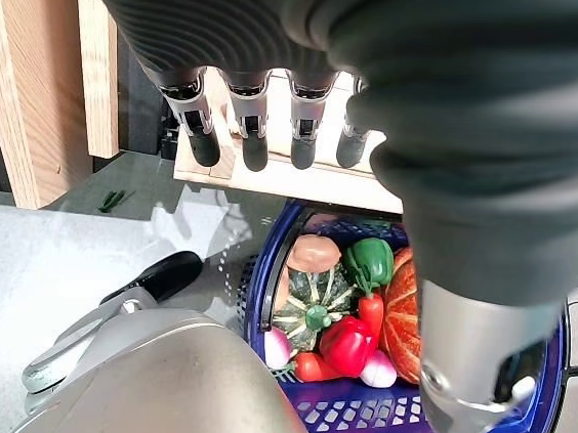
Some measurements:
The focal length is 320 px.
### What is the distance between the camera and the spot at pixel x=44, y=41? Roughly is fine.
8 in.

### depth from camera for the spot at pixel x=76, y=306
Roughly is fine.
23 in.

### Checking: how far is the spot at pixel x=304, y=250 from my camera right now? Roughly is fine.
19 in.

